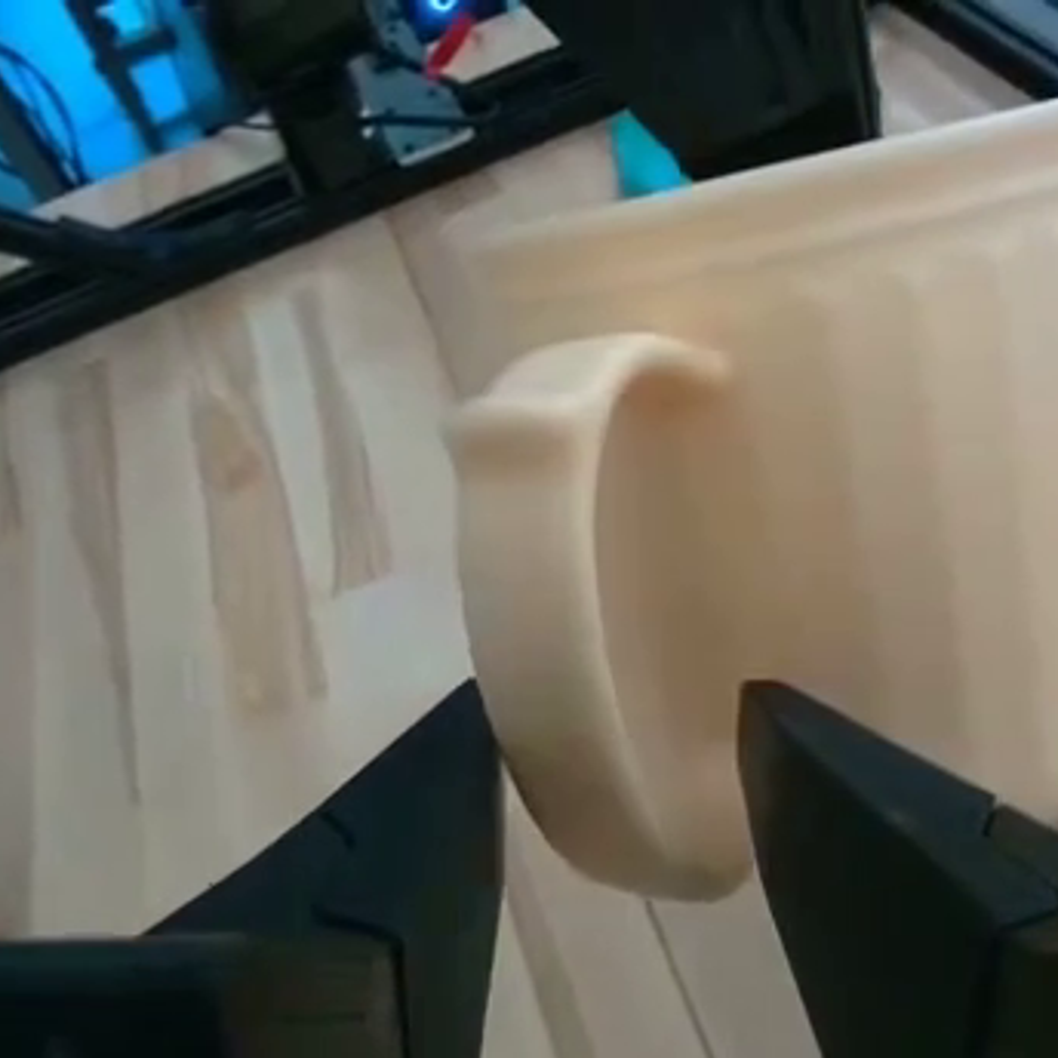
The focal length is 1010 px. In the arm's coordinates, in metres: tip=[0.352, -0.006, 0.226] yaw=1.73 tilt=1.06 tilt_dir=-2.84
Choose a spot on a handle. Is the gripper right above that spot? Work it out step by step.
Handle: pixel (607, 687)
Where the gripper would land: (648, 726)
Gap right in the picture ≈ 0.000 m
Gap up in the picture ≈ -0.008 m, ignoring height (the point only appears above the landing spot because of the viewpoint)
Picture right, in the arm's axes = (cos(yaw), sin(yaw)) = (cos(1.73), sin(1.73)) = (-0.159, 0.987)
Picture up, in the arm's axes = (-sin(yaw), cos(yaw)) = (-0.987, -0.159)
Move = gap right × picture right + gap up × picture up = 0.000 × (-0.159, 0.987) + (-0.008) × (-0.987, -0.159) = (0.008, 0.001) m
Target = tip + move = (0.352, -0.006) + (0.008, 0.001) = (0.360, -0.005) m
Distance to move = √(0.008² + 0.001²) = 0.008 m
Lined up (within 0.02 m)? 0.008 < 0.02, so yes
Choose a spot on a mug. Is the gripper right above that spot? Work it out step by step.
Mug: pixel (807, 441)
Where the gripper would land: (648, 726)
Gap right in the picture ≈ 0.021 m
Gap up in the picture ≈ 0.021 m
Picture right, in the arm's axes = (cos(yaw), sin(yaw)) = (cos(1.73), sin(1.73)) = (-0.159, 0.987)
Picture up, in the arm's axes = (-sin(yaw), cos(yaw)) = (-0.987, -0.159)
Move = gap right × picture right + gap up × picture up = 0.021 × (-0.159, 0.987) + 0.021 × (-0.987, -0.159) = (-0.024, 0.017) m
Target = tip + move = (0.352, -0.006) + (-0.024, 0.017) = (0.328, 0.011) m
Distance to move = √((-0.024)² + 0.017²) = 0.029 m
Lined up (within 0.02 m)? 0.029 ≥ 0.02, so no
